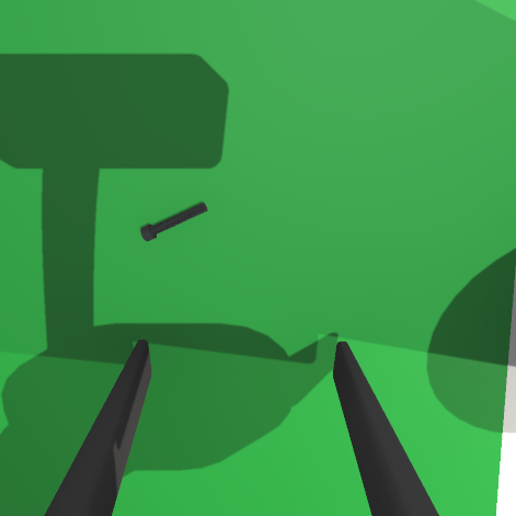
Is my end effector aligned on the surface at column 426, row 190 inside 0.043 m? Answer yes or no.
No

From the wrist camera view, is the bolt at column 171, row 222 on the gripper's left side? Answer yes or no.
Yes

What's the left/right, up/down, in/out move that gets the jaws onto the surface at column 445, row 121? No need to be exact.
That's 0.06 m right, 0.08 m up and 0.01 m forward.

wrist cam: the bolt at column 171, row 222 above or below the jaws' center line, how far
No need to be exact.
I'd say 0.05 m up.

